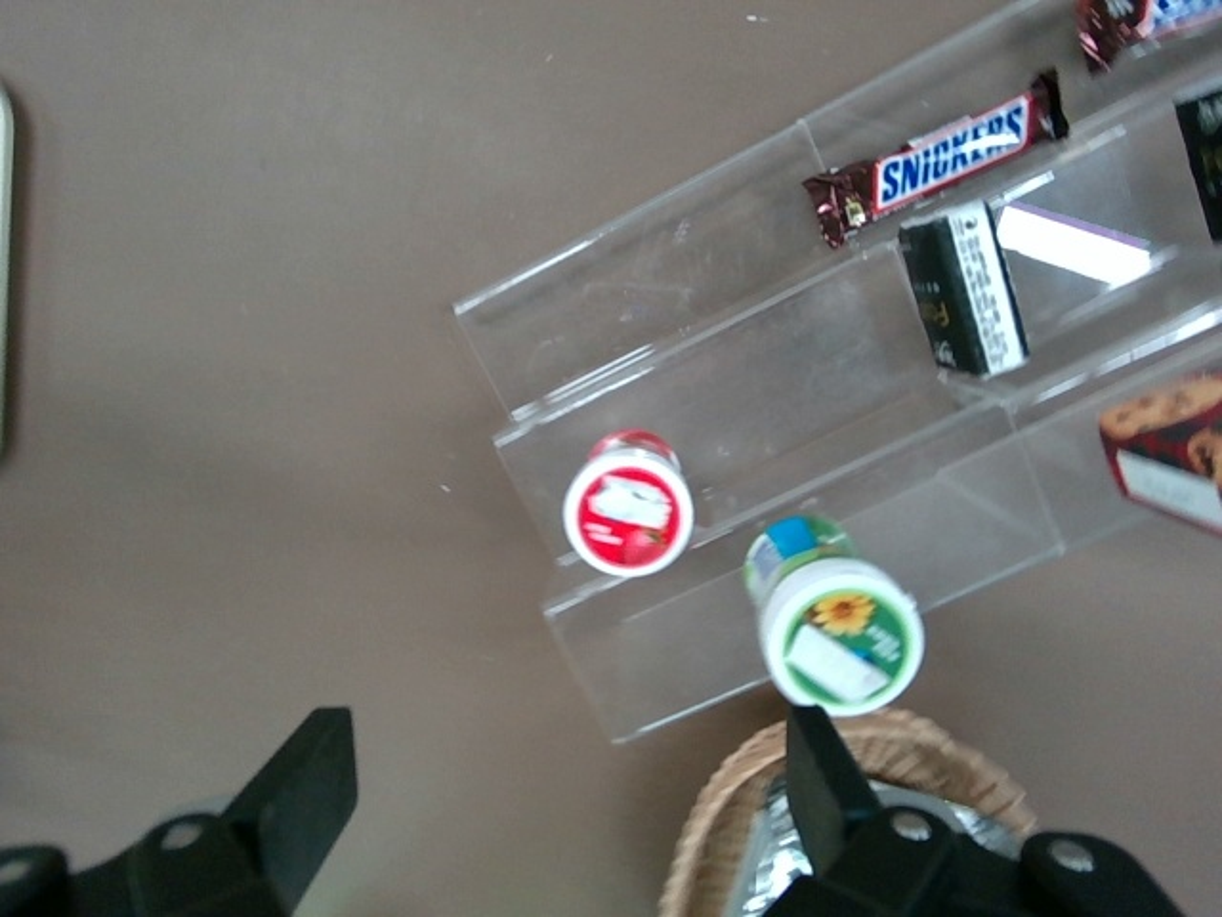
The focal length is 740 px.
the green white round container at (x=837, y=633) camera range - 25.6 centimeters
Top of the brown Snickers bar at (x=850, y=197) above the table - 4.9 centimeters
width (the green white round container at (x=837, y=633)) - 5.3 centimeters
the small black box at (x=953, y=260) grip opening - 4.2 centimeters
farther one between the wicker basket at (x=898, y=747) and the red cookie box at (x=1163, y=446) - the wicker basket
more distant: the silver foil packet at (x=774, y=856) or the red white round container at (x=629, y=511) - the silver foil packet
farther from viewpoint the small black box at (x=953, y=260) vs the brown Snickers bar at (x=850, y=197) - the brown Snickers bar
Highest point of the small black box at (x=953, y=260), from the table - 14.3 centimeters
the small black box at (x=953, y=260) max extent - 7.4 centimeters
